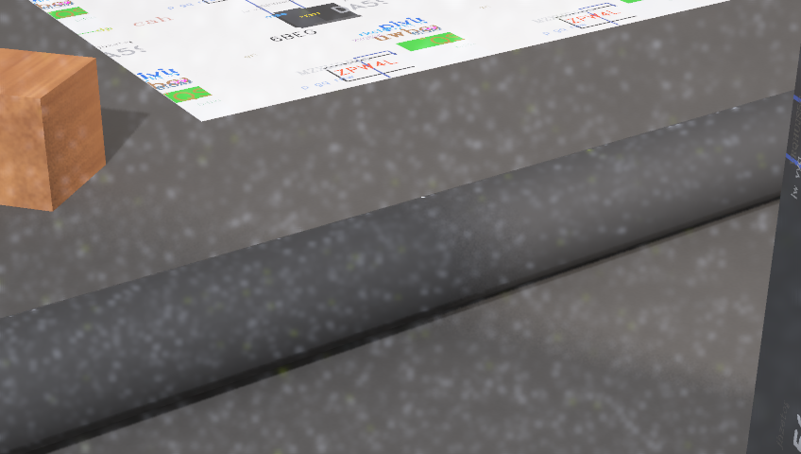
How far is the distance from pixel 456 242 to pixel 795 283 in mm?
109

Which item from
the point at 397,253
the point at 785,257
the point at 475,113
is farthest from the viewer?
the point at 475,113

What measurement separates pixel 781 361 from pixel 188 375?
11.4 cm

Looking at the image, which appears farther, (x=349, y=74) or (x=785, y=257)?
(x=349, y=74)

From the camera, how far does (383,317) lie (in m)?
0.29

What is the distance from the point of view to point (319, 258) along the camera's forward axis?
28.7cm

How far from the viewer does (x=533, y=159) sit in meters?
0.39

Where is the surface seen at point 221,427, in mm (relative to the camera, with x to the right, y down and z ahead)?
(-34, 38, 276)

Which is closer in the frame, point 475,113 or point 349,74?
point 475,113

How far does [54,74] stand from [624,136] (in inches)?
6.14

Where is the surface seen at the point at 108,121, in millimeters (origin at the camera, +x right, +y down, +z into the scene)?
(-83, -30, 413)

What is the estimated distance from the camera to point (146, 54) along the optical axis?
46.4 cm

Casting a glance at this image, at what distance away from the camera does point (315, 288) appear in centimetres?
28.3

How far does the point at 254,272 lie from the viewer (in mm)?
280

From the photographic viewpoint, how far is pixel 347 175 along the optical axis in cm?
38.0

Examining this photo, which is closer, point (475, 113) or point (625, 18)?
point (475, 113)

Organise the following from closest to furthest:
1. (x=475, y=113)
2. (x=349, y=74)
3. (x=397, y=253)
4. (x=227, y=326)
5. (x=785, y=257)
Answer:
(x=785, y=257) → (x=227, y=326) → (x=397, y=253) → (x=475, y=113) → (x=349, y=74)

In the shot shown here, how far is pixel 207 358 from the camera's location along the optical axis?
0.892ft

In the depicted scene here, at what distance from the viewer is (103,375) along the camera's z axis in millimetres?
261

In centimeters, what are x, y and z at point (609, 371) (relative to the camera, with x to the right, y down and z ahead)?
(4.3, 2.9, 29.4)

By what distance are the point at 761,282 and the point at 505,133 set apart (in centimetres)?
10.1

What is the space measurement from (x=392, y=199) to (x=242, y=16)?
0.15 m

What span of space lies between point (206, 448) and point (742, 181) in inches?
5.84
